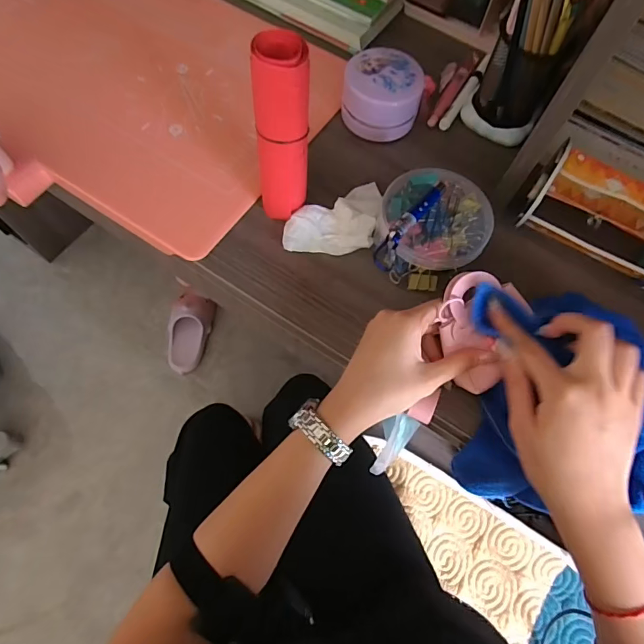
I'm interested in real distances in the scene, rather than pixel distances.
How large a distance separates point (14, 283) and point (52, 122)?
956 millimetres

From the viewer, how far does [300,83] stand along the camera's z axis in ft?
0.977

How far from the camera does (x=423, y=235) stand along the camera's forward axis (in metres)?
0.369

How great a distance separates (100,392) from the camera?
3.568ft

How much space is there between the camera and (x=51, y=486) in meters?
1.051

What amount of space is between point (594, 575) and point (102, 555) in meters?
1.059

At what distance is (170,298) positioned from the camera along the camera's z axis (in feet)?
3.847

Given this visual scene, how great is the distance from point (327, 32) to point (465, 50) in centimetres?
17.3

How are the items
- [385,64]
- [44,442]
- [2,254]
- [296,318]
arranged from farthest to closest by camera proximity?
[2,254], [44,442], [385,64], [296,318]

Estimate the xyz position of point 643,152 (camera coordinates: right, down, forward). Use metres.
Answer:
(0.328, -0.173, 0.426)

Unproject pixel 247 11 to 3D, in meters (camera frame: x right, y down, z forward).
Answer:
(-0.095, -0.394, 0.536)

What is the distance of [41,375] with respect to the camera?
1.163 meters

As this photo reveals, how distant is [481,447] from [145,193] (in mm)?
402

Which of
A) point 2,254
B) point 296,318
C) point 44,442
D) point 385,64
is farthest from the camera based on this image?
point 2,254

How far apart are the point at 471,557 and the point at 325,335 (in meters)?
0.411

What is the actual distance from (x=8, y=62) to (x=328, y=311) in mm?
468

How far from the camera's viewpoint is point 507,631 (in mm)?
546

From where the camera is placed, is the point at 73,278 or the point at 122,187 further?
the point at 73,278

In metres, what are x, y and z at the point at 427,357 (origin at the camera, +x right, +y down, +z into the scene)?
(0.090, 0.030, 0.363)

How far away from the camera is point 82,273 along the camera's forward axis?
122.1cm

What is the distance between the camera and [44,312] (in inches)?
47.77

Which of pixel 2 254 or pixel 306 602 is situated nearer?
pixel 306 602
